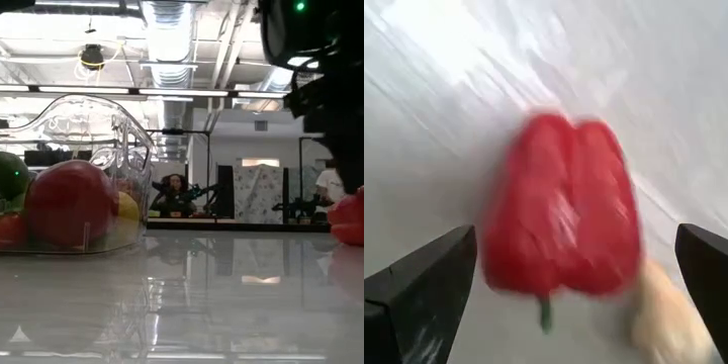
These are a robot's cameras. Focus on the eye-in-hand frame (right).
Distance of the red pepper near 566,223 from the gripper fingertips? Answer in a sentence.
It measures 12 mm.
